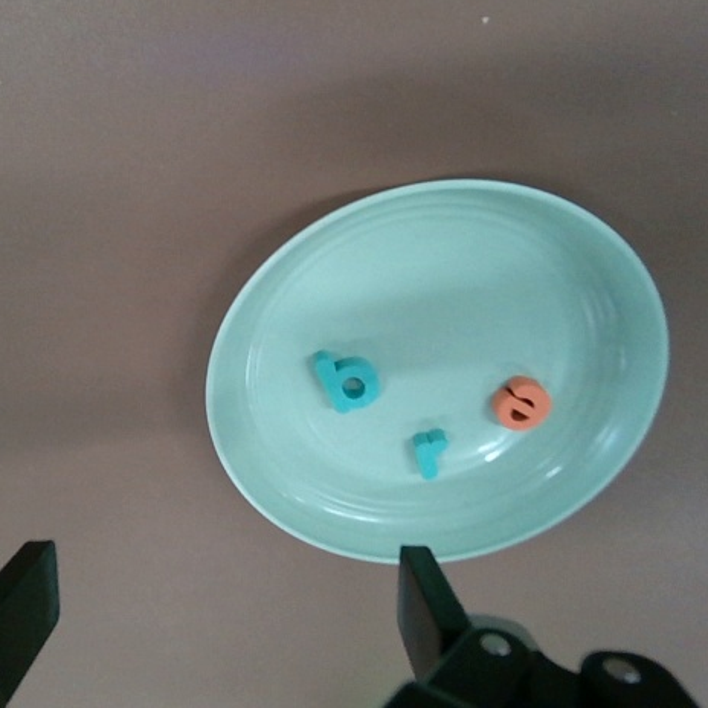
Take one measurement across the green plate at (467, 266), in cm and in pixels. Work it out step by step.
Actual span ≈ 19.4 cm
Edges: (206, 371), (667, 371)
Span in pixels = 667 − 206 = 461 px
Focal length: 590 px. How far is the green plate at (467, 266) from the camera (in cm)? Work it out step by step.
Distance = focal length × actual span ÷ span in pixels = 590 × 19.4 ÷ 461 = 24.8 cm
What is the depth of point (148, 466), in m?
0.316
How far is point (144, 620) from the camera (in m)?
0.381
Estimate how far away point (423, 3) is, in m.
0.207
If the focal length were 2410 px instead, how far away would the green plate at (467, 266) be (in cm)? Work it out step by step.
Distance = focal length × actual span ÷ span in pixels = 2410 × 19.4 ÷ 461 = 101.4 cm
